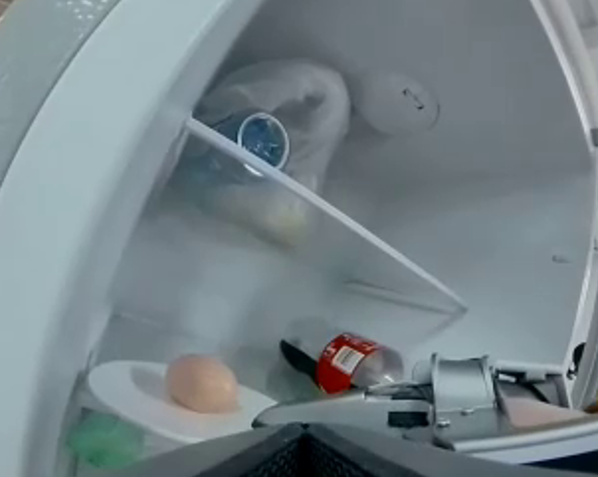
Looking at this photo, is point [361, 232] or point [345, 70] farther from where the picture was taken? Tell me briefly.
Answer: Point [345, 70], I'd say.
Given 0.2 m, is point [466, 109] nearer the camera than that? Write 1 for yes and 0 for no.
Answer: 0
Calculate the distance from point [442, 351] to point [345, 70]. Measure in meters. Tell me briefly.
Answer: 0.40 m or so.
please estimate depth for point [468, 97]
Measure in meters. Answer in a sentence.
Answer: That's 0.32 m.
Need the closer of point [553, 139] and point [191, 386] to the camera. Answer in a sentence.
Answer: Point [191, 386] is in front.
